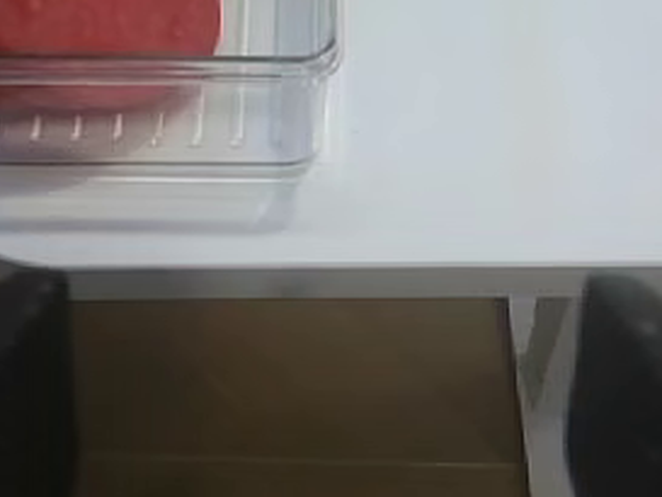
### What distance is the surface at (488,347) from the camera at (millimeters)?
About 1196 mm

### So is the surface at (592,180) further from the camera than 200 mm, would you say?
Yes

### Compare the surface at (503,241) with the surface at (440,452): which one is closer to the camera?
The surface at (503,241)

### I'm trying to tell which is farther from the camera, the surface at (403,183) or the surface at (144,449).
The surface at (144,449)

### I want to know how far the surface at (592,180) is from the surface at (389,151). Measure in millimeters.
About 55 mm

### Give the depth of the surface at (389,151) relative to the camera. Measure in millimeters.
About 323 mm

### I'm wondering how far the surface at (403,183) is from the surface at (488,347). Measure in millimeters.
About 896 mm

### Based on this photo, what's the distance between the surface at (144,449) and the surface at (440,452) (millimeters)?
About 279 mm

